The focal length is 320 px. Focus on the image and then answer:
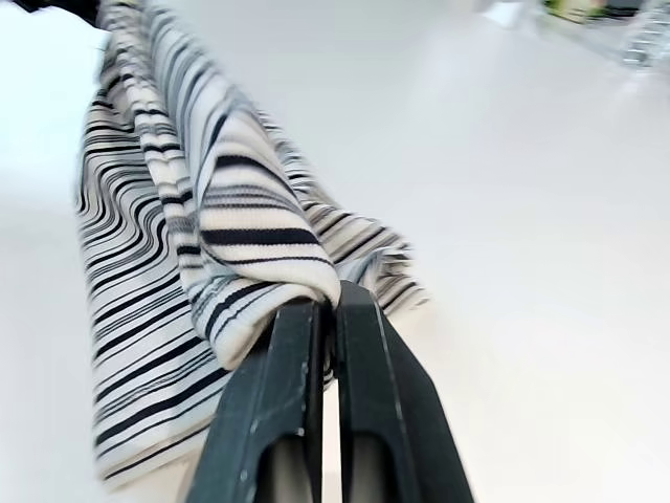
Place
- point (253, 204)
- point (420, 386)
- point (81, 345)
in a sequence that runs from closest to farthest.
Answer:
1. point (420, 386)
2. point (253, 204)
3. point (81, 345)

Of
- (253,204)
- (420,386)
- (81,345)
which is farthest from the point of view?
(81,345)

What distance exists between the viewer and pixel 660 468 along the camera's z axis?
143mm

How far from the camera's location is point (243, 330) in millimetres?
73

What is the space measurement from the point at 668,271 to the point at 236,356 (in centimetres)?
29.2

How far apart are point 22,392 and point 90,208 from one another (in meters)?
0.116

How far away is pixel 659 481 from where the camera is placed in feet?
0.456

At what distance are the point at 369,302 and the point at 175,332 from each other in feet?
0.401

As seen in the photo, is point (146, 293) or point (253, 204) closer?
point (253, 204)

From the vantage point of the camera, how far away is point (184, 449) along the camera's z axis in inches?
5.00

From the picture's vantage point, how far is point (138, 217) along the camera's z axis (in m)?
0.196

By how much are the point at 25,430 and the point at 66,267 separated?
89mm

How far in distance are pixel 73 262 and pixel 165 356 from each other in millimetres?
92

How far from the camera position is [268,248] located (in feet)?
0.277

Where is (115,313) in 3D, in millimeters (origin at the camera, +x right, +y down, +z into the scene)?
(-114, 22, 166)

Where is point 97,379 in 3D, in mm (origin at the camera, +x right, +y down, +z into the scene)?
(-109, 50, 147)

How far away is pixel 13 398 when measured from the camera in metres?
0.141

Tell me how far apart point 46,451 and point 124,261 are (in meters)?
0.098

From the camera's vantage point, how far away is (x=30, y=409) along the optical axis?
0.139m

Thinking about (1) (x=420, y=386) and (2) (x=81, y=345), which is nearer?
(1) (x=420, y=386)

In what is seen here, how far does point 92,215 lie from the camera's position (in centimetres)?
20.3

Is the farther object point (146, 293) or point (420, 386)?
point (146, 293)

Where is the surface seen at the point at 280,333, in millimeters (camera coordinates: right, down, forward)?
(-11, 13, 66)
